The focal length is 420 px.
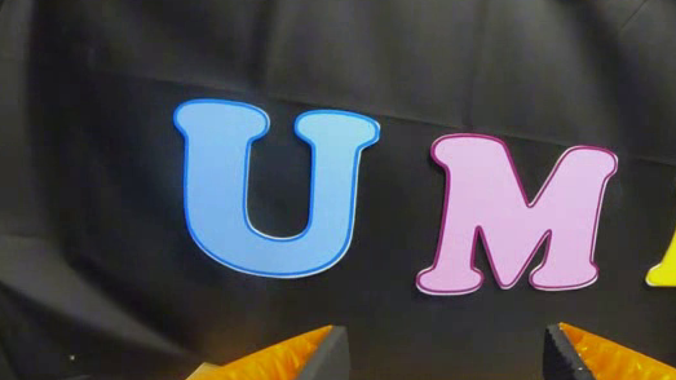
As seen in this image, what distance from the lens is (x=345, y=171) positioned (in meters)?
0.64

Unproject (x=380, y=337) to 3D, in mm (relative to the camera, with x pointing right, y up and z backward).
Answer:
(63, -308, -712)

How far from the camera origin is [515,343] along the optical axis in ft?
2.26

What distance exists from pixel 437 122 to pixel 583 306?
0.49 m

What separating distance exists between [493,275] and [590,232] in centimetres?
19.6

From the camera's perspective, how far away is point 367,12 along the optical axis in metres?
0.61

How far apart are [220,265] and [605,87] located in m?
0.76

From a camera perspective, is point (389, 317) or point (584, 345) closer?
point (584, 345)

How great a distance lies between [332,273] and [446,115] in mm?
350

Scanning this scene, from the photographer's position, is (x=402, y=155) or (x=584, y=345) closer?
(x=584, y=345)

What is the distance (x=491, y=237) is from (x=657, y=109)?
0.42m

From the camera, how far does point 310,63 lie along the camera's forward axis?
0.62m

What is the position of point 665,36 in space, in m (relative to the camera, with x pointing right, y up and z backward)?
(0.608, 0.328, -0.550)

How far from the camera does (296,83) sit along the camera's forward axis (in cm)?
62.8

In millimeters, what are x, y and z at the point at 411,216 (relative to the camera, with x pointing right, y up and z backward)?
(117, -49, -655)

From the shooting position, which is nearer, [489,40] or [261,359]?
[261,359]

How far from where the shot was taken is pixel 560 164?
617mm

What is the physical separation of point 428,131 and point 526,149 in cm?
17.0

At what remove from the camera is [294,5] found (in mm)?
615

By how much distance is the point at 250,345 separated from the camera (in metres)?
0.75

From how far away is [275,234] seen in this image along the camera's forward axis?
66.7 cm
